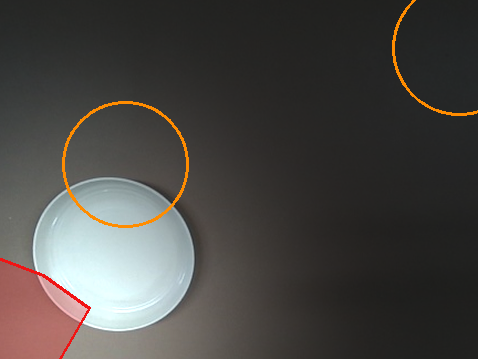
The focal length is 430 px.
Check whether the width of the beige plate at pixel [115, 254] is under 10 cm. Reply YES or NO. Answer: NO.
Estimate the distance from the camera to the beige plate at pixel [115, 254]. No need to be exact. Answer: ~55 cm.
